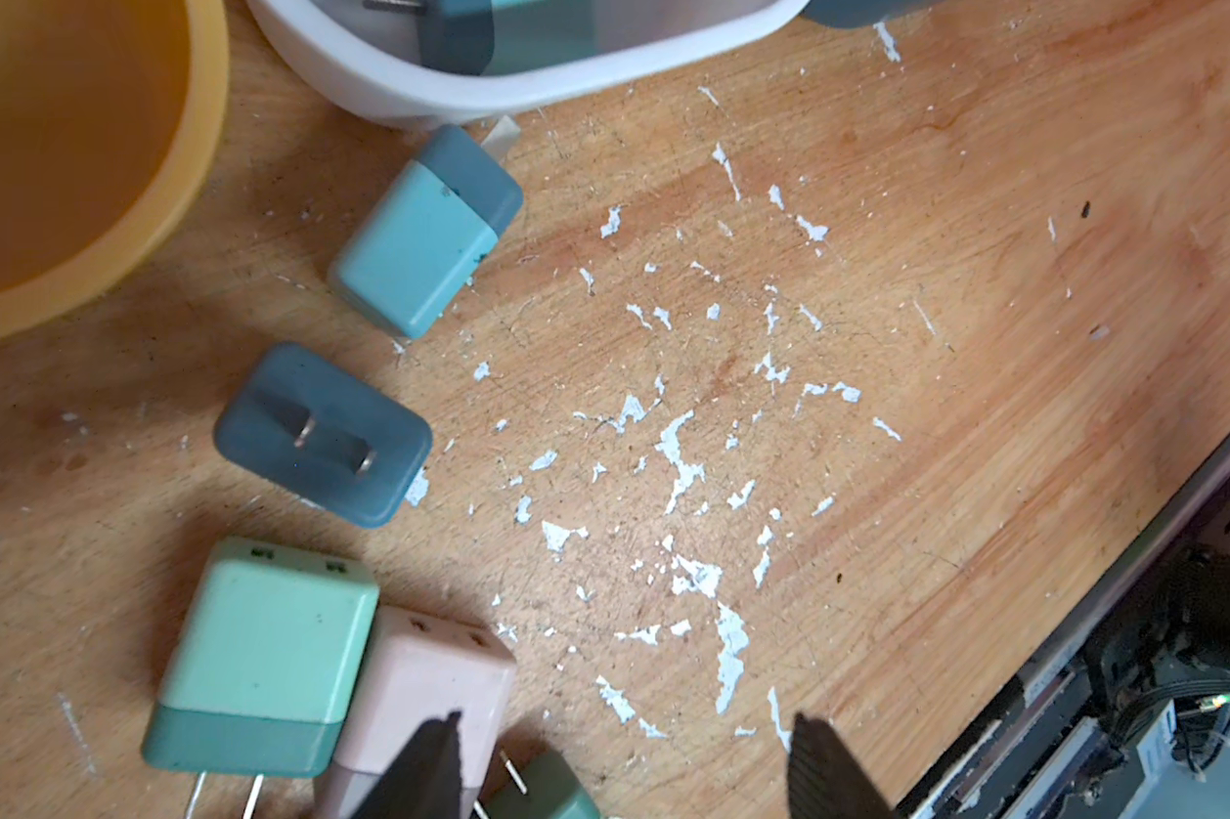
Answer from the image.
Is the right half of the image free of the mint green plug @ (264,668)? yes
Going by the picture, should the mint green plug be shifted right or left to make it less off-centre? right
